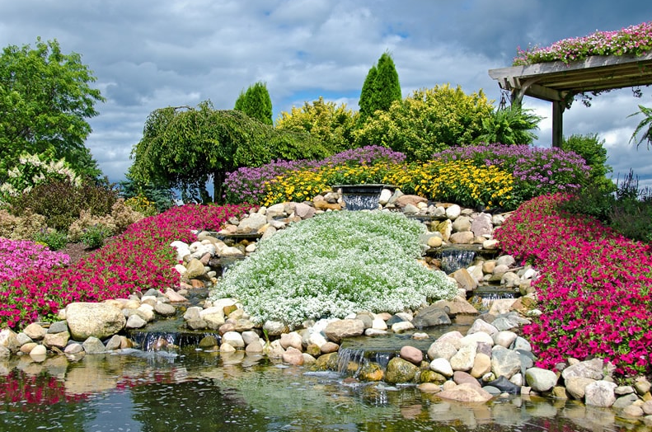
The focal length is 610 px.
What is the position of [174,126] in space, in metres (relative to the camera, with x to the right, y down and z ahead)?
(-3.99, -2.35, 16.01)

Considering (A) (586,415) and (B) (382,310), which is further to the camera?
(B) (382,310)

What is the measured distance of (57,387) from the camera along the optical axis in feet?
19.3

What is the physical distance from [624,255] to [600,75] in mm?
8142

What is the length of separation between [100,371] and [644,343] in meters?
5.43

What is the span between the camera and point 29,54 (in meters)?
20.7

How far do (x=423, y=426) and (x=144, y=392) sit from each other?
102 inches

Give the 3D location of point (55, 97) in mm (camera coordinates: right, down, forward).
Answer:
(-9322, -4079, 20979)

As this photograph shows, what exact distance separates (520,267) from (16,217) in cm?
1077

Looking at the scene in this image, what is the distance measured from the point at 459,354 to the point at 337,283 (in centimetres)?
229

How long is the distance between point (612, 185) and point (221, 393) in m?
9.49

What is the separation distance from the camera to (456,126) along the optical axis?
702 inches

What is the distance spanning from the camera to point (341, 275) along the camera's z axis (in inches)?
314

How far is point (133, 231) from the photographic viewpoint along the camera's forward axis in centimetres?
1228

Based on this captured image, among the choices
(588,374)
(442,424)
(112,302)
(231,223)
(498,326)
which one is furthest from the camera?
(231,223)

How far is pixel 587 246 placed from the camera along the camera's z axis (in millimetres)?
8644

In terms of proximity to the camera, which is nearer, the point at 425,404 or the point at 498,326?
the point at 425,404

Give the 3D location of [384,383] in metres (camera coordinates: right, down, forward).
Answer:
(0.57, 1.65, 6.00)

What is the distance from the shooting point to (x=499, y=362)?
593cm

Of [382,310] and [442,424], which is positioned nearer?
[442,424]

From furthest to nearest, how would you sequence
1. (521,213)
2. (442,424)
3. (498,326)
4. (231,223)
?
1. (231,223)
2. (521,213)
3. (498,326)
4. (442,424)

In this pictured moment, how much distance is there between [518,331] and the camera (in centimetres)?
670

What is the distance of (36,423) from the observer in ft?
15.6
